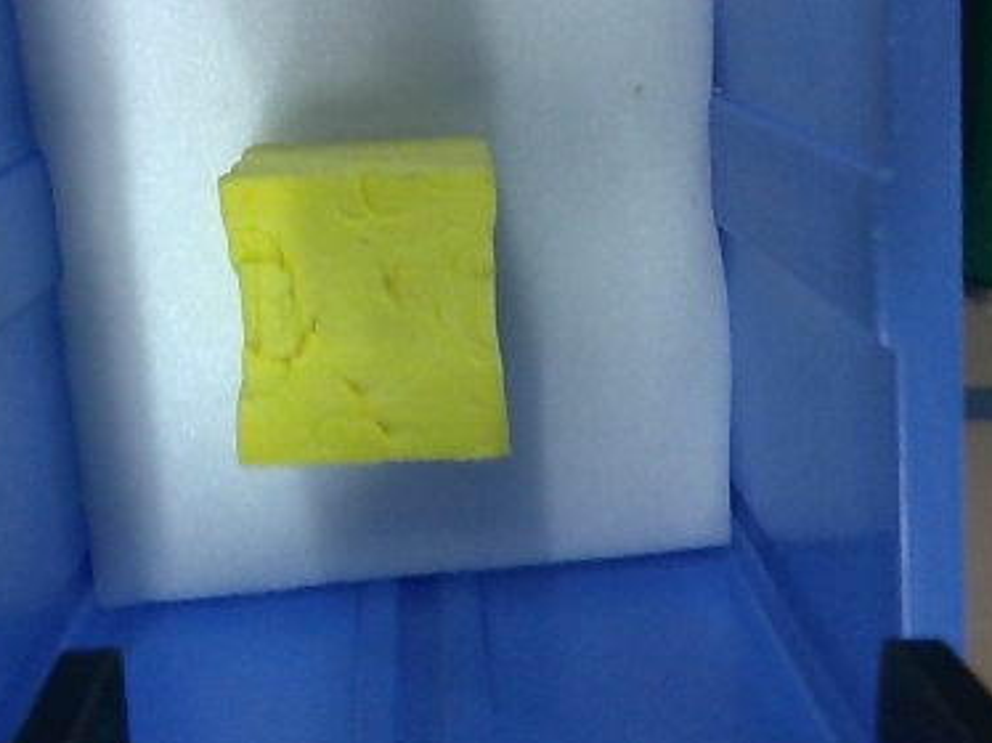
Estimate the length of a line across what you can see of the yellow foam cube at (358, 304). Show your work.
True size ≈ 5.2 cm
Edge pixels: (242, 310), (496, 297)
Size in pixels = √((496 − 242)² + (310 − 297)²) = 254 px
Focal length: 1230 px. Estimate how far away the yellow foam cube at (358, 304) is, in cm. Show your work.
Depth = focal length × true size / size in pixels = 1230 × 5.2 / 254 = 25.2 cm
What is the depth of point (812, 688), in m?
0.27
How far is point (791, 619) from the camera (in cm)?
28.4
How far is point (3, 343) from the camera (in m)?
0.27
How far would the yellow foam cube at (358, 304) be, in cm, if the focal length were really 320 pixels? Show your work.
Depth = focal length × true size / size in pixels = 320 × 5.2 / 254 = 6.6 cm
